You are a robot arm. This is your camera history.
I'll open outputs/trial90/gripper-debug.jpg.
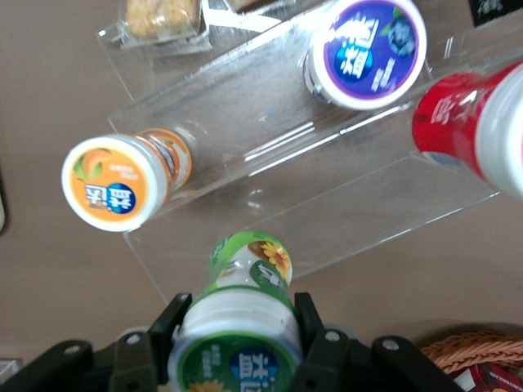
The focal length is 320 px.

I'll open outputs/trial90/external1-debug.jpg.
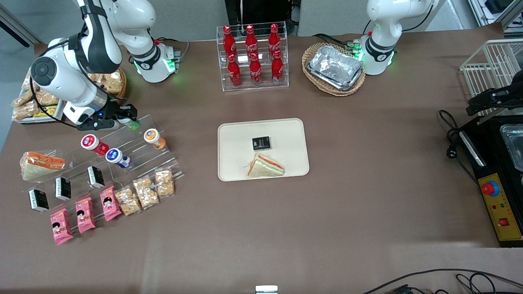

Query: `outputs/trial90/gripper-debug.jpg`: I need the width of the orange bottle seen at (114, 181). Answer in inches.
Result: Roughly 2.1 inches
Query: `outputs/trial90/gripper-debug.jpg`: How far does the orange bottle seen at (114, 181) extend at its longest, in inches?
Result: Roughly 3.5 inches
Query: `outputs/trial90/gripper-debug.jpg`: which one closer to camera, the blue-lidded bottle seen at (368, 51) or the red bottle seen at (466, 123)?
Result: The red bottle
